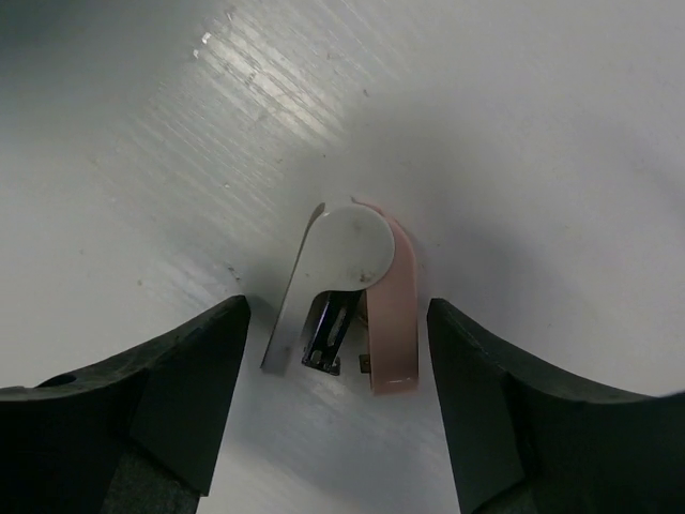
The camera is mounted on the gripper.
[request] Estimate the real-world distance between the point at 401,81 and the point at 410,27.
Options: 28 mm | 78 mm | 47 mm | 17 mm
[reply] 17 mm
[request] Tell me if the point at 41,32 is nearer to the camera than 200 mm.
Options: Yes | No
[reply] Yes
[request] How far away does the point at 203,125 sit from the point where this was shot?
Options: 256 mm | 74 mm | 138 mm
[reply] 138 mm
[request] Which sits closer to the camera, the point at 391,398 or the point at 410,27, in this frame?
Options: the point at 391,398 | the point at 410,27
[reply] the point at 410,27
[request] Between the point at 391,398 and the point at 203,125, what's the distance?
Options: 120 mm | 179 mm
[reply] 120 mm
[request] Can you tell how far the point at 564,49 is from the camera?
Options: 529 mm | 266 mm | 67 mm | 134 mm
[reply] 134 mm
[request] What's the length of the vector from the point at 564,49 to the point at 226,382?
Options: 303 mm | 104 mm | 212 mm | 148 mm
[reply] 148 mm
